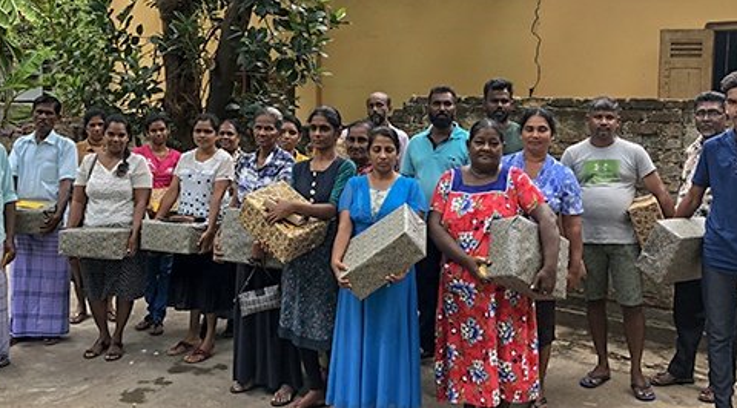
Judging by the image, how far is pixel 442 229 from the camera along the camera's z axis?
140 inches

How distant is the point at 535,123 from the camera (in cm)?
387

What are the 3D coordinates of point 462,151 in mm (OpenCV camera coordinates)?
(580, -326, 4498)

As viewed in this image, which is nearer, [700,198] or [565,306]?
[700,198]

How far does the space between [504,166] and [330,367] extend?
1.35 meters

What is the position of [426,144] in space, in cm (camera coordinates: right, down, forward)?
(36, -37, 460)

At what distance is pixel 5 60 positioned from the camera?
38.8 ft

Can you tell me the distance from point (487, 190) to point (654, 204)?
1252 millimetres

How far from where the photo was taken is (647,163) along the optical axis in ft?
13.7

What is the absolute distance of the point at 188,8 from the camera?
7.08m

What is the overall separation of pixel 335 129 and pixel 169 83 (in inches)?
152

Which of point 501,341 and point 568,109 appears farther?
point 568,109

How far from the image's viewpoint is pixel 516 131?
15.8 ft

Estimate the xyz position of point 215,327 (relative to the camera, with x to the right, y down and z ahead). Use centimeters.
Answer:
(-108, 88, 520)

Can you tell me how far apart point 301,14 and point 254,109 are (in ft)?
3.21

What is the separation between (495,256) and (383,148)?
2.54 ft

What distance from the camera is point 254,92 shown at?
7139mm

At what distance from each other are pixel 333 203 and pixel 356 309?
581mm

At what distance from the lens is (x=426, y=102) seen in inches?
255

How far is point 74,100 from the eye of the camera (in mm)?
8408

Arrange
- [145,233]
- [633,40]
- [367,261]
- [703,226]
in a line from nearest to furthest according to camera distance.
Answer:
[367,261]
[703,226]
[145,233]
[633,40]

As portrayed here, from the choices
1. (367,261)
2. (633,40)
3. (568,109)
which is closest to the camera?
(367,261)

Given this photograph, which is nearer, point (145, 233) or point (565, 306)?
point (145, 233)
